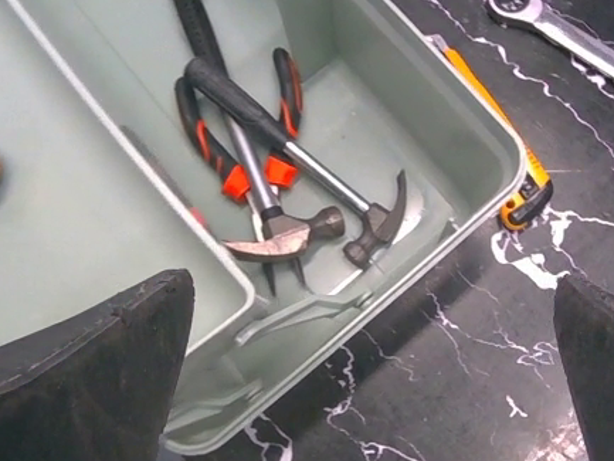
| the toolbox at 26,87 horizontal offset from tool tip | 16.3 cm left |
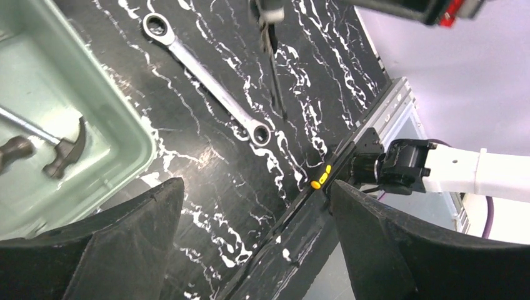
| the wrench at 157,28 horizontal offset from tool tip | 12.7 cm left |
